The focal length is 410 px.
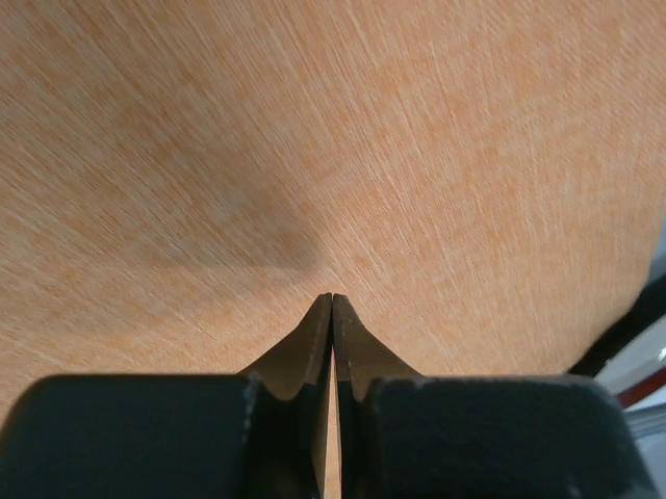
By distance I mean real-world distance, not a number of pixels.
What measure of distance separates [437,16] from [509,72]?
34 mm

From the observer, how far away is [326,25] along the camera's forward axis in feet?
0.351

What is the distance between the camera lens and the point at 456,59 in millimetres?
125

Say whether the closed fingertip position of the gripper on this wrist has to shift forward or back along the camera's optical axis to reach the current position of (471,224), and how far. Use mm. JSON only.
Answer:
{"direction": "forward", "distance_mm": 25}

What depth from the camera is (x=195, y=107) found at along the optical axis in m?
0.109

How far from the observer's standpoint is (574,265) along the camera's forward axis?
0.219 metres

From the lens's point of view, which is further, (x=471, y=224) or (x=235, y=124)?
(x=471, y=224)

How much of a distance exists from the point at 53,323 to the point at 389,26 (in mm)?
141

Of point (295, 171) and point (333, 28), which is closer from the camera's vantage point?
point (333, 28)

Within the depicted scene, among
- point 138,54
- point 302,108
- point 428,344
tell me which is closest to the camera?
point 138,54

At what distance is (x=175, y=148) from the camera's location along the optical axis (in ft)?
0.374

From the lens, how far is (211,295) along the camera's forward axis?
15.1 cm

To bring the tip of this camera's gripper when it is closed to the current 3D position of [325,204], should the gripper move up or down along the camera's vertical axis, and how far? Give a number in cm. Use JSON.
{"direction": "up", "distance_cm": 3.5}

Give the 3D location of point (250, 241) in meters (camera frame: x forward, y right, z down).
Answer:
(0.142, -0.030, -0.005)

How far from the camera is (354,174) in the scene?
5.49 inches

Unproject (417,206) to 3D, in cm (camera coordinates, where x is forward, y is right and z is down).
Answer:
(15.8, 3.2, -1.9)

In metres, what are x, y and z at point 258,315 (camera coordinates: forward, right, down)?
(0.166, -0.031, 0.024)

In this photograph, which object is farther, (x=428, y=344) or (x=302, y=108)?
(x=428, y=344)

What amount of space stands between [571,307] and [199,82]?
244 millimetres

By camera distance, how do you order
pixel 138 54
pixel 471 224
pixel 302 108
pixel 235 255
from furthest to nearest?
pixel 471 224
pixel 235 255
pixel 302 108
pixel 138 54

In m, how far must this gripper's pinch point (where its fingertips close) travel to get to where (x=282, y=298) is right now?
0.025

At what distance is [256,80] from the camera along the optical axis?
0.110 m

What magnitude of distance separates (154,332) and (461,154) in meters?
0.132

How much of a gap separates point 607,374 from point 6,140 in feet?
1.405

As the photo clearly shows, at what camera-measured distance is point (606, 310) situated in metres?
0.265

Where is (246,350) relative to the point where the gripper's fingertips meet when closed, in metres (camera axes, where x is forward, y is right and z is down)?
(0.027, -0.037, 0.024)

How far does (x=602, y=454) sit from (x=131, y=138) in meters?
0.118
